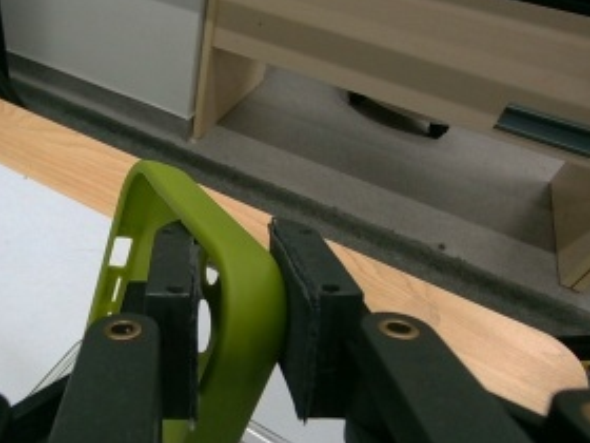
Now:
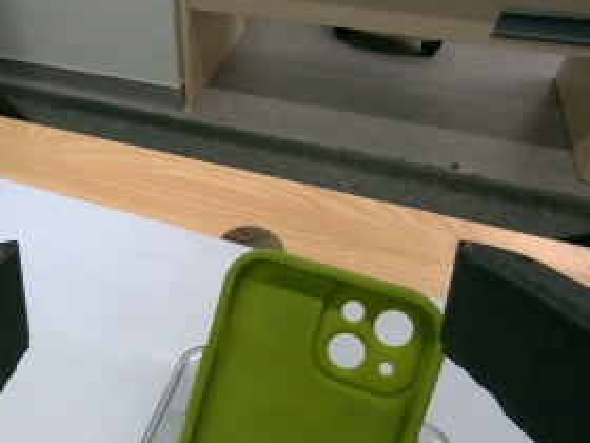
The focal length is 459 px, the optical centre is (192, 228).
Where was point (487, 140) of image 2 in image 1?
[477, 228]
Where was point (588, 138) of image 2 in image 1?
[574, 244]
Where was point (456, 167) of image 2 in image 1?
[442, 248]
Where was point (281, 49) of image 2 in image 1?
[294, 103]
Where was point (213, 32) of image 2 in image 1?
[232, 74]
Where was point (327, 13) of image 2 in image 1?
[340, 75]
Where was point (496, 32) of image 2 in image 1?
[498, 125]
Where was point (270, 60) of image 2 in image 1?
[282, 111]
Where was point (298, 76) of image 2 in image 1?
[305, 132]
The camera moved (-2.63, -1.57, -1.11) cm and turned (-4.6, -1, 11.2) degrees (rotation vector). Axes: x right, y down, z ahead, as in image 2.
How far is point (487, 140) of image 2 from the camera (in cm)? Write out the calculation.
In image 1: (477, 228)
Lens distortion: small
With the camera's turn undone = (477, 228) rotated by (4.6, 1, -11.2) degrees = (481, 134)
Parallax in x = 481 - 487 = -6 px, too small to triangulate
Depth ≈ 137.7 cm
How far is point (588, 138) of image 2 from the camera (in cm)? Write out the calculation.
In image 1: (574, 244)
Lens distortion: small
With the camera's turn undone = (574, 244) rotated by (4.6, 1, -11.2) degrees = (583, 130)
Parallax in y = 130 - 138 = -8 px, too small to triangulate
Depth ≈ 125.8 cm
